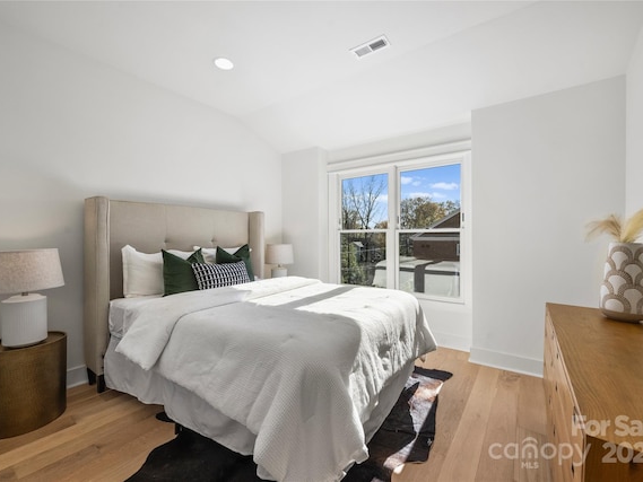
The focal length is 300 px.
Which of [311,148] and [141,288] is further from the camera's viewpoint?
[311,148]

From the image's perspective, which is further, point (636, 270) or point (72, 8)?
point (72, 8)

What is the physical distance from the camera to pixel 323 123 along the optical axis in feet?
11.7

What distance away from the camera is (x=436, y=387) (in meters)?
2.32

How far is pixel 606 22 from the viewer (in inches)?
76.2

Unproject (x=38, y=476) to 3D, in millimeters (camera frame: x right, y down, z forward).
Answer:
(-1371, 1148, 1479)

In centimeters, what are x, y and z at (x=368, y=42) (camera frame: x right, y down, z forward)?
(38, -157, 235)

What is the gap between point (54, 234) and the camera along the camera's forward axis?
91.4 inches

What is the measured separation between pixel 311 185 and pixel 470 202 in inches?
78.8

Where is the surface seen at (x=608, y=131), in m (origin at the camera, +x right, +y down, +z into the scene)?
(2.20, -0.84, 2.25)

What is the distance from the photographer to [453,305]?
326cm

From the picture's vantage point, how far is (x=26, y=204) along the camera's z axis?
2.19m

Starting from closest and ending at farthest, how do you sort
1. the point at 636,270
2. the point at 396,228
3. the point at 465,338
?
the point at 636,270 < the point at 465,338 < the point at 396,228

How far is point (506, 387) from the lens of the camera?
2315 millimetres

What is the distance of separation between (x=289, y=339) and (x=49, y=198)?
7.42ft

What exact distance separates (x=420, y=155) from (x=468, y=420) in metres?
2.59

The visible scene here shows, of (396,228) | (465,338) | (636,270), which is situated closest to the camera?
(636,270)

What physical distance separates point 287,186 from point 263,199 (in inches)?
17.0

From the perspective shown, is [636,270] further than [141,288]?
No

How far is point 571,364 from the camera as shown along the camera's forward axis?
0.98m

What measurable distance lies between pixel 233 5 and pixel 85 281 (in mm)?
2358

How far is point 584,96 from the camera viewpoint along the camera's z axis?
2.33 meters

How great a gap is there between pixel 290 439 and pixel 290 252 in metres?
2.85
